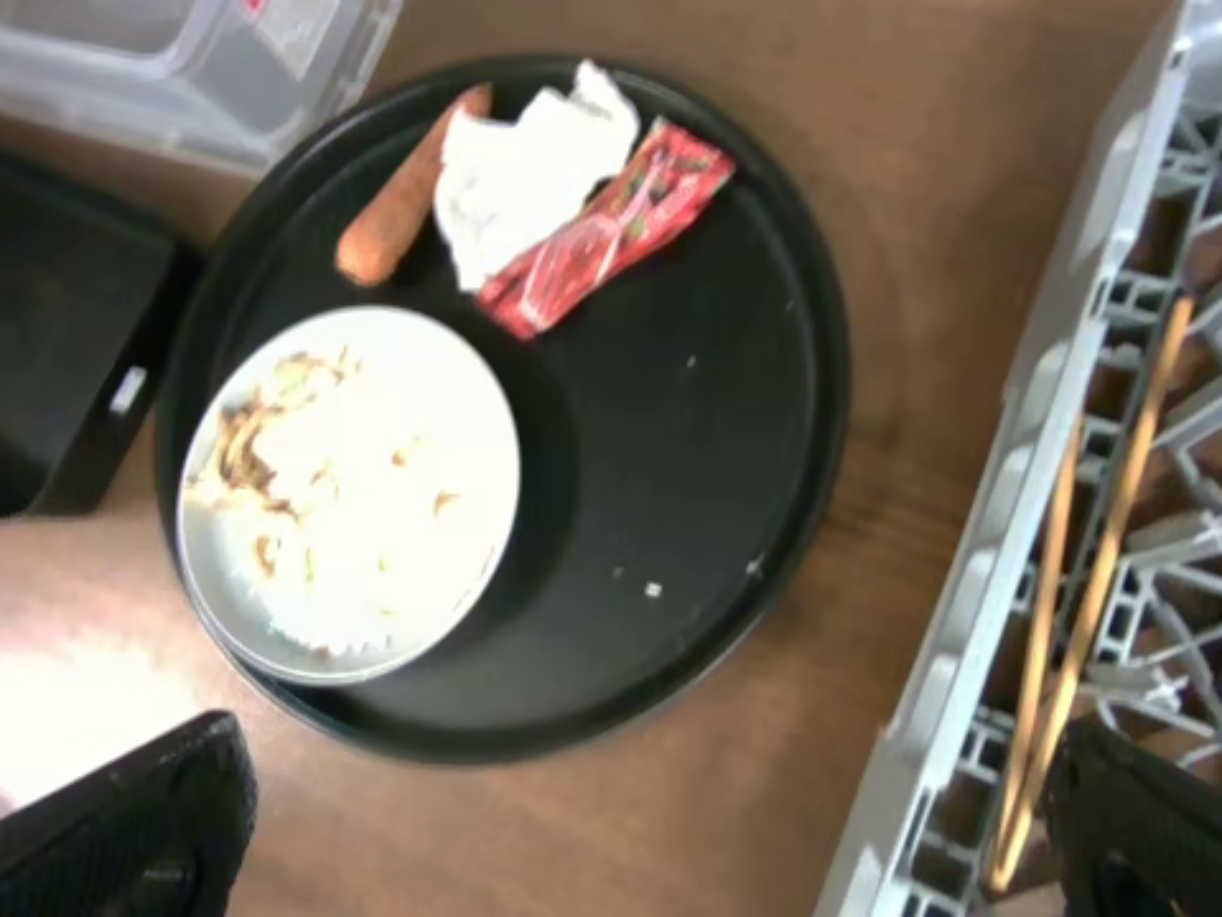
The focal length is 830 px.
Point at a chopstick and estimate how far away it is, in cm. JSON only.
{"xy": [1014, 816], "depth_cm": 31.3}
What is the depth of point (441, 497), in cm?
41.3
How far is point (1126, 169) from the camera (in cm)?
29.8
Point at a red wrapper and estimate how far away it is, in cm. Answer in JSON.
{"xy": [653, 199], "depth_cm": 42.1}
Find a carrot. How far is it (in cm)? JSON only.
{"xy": [380, 233], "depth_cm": 43.2}
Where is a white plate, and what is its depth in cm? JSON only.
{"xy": [408, 347], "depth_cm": 43.1}
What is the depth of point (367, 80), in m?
0.496
